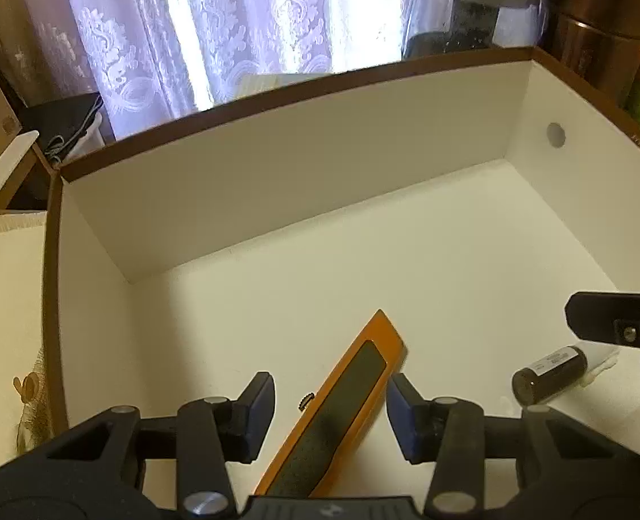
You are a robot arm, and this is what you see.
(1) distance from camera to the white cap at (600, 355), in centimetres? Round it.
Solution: 23cm
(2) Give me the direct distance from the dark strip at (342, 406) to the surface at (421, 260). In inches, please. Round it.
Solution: 5in
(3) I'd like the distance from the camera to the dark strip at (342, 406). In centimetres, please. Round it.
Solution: 22cm
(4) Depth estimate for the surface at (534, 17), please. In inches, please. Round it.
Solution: 12in
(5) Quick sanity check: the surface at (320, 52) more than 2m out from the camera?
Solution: no
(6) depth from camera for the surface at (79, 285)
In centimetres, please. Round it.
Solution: 19cm
